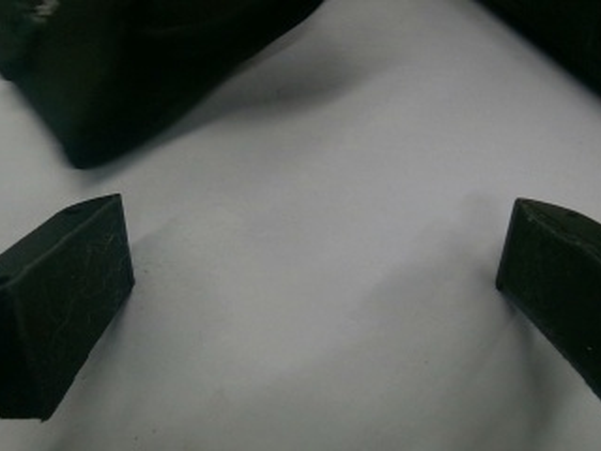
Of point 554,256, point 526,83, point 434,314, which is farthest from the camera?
point 526,83

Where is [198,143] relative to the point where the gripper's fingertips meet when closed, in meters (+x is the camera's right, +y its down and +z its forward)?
(-0.036, -0.025, 0.002)

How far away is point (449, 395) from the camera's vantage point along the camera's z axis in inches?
3.57

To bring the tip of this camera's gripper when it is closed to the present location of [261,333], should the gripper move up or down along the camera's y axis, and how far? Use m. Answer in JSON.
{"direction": "down", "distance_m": 0.023}

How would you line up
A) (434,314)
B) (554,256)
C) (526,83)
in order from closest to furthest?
1. (554,256)
2. (434,314)
3. (526,83)

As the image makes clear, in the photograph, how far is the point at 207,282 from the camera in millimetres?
98

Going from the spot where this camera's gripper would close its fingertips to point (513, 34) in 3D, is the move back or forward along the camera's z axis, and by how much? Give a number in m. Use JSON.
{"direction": "forward", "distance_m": 0.027}

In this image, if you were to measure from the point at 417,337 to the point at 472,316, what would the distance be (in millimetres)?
15

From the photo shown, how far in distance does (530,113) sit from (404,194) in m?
0.051

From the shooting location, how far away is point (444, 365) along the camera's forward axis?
93 millimetres

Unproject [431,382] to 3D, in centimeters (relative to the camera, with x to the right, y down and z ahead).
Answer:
(2.9, 3.5, 9.1)

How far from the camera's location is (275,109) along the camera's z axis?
0.120 m

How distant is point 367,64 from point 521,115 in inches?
1.94

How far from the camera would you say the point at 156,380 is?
0.290 ft

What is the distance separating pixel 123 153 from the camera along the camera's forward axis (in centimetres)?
11.2

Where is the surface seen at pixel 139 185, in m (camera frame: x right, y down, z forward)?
(-0.043, -0.011, 0.108)

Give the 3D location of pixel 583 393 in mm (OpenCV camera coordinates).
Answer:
(63, 38, 93)

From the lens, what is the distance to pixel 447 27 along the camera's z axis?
0.138 metres

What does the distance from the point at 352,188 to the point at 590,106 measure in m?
0.082

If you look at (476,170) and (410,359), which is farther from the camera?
(476,170)

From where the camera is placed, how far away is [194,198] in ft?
0.351

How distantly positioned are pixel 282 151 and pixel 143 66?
0.047 metres

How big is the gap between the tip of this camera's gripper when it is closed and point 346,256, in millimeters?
12

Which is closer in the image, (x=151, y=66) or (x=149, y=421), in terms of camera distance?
(x=149, y=421)

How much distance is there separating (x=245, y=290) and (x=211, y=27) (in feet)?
0.252

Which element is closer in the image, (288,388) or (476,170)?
(288,388)

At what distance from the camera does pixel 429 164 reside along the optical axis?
0.379 ft
